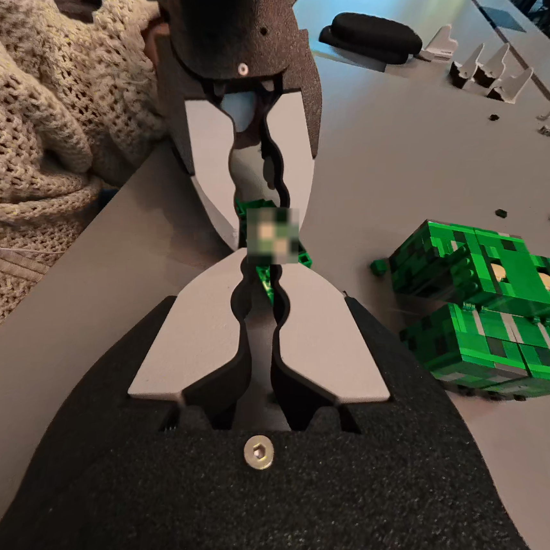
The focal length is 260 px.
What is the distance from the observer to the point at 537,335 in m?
0.145

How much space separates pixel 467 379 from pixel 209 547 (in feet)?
0.525

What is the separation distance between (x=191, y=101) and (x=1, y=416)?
195mm

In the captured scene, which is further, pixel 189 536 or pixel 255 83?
pixel 255 83

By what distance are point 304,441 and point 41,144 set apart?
270 millimetres

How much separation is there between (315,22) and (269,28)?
661 millimetres

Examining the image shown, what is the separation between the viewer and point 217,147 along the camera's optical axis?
0.154m

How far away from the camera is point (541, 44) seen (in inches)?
30.98

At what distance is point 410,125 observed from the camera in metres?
0.353

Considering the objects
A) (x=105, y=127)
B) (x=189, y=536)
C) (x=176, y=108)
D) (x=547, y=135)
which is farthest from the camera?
(x=547, y=135)

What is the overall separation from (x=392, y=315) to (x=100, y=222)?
0.769 feet

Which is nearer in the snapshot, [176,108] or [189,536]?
[189,536]

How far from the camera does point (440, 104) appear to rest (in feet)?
1.314

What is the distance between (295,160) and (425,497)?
0.547ft

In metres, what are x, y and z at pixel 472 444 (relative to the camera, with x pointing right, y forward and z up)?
(0.041, 0.057, -0.036)

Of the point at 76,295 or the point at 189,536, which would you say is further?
the point at 76,295

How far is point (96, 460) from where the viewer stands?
5.0 centimetres

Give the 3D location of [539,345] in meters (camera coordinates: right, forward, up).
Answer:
(0.135, 0.142, -0.036)

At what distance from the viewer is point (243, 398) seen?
0.150 meters

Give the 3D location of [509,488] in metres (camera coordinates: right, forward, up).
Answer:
(0.126, 0.149, -0.115)

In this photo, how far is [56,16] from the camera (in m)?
0.205

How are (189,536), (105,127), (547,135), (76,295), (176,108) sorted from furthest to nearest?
(547,135), (105,127), (76,295), (176,108), (189,536)

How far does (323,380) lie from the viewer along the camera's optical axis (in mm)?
68
